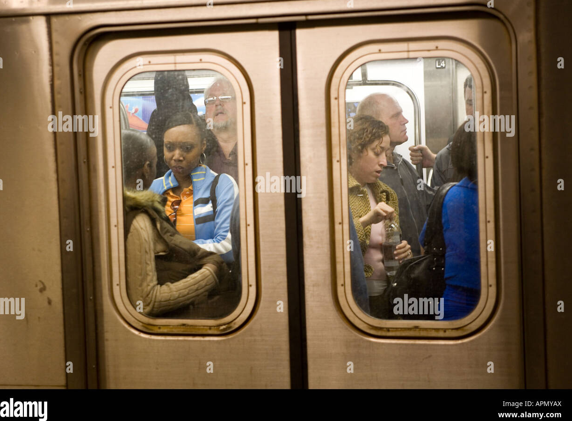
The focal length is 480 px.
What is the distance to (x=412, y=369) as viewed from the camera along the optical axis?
2298 mm

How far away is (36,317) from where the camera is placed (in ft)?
7.96

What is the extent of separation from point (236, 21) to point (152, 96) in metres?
0.55

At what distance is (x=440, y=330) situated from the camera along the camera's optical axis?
228 cm

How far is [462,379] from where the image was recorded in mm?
2281

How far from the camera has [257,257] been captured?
2.36 meters

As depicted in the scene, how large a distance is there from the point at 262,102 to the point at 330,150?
406 millimetres

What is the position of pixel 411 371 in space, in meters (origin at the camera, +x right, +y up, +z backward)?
(0.60, -0.77, -2.30)

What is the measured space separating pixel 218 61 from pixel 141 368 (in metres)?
1.60

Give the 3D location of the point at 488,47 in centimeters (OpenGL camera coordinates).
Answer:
(92, 74, -217)

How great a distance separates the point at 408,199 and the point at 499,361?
0.86m

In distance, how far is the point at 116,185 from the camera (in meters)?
2.39

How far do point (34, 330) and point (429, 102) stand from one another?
2.25 metres

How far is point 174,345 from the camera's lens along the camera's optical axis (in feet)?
7.93

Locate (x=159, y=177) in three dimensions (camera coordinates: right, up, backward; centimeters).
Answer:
(-64, 17, -239)

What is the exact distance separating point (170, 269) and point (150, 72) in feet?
3.23

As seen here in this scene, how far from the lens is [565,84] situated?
2.09 metres

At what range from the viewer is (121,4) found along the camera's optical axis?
7.48 ft
